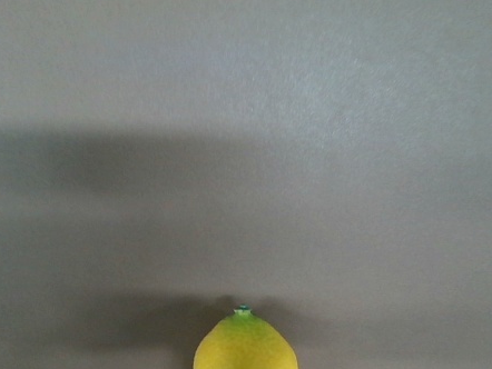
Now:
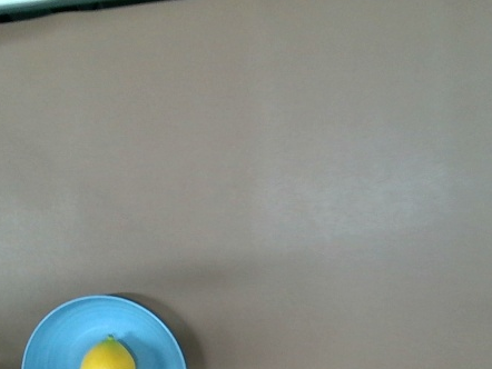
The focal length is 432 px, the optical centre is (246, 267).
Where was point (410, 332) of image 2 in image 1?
[340, 265]
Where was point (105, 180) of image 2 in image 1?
out of view
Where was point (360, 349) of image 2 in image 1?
[240, 284]
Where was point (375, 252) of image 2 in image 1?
[302, 90]
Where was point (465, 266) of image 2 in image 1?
[473, 149]
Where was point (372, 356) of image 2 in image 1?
[262, 299]
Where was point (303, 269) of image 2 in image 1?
[143, 102]
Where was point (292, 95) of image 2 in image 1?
out of view
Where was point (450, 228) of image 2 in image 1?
[464, 61]
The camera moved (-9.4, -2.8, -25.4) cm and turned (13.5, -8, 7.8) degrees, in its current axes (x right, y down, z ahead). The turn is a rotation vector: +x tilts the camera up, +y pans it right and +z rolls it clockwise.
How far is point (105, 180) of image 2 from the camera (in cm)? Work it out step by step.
Match in image 1: out of view, so can't triangulate
Estimated depth ≈ 51.3 cm
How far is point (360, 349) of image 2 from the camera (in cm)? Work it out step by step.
Match in image 1: (240, 284)
Lens distortion: small
Corrected for the turn = (240, 284) rotated by (-13.5, 8, -7.8) degrees = (311, 386)
Shift in x = 311 − 360 = -49 px
Pixels from centre = 311 − 246 = 65 px
Depth = (focal length × move right − pixels from centre × move ahead) / shift = (432 × (-9.4) − 65 × (-25.4)) / (-49) = (-4060.8 − (-1651)) / (-49) = -2409.8 / (-49) = 49.2 cm
